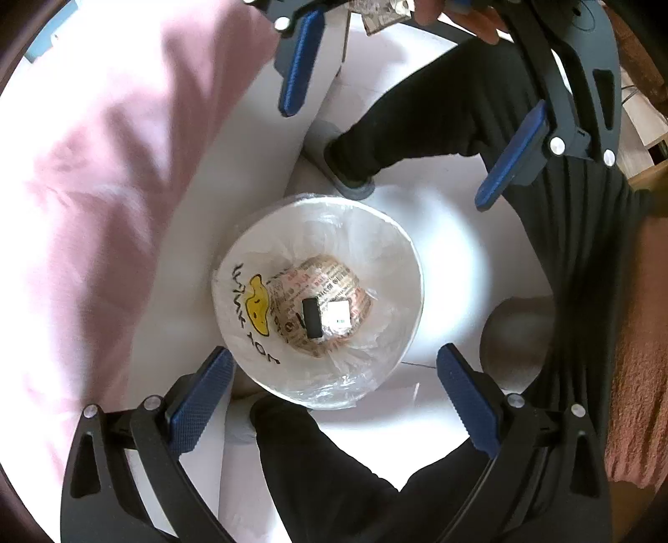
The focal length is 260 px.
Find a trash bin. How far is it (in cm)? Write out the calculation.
Location: (403, 267)
Opposite edges: (236, 238), (403, 357)
Size in pixels = √((403 - 236)² + (357 - 238)²) = 205 px
True size ≈ 24.0 cm
Depth = focal length · true size / size in pixels = 260 · 24.0 / 205 = 30.4 cm
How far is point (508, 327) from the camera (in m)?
0.515
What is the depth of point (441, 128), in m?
0.285
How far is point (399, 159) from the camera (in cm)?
42.4
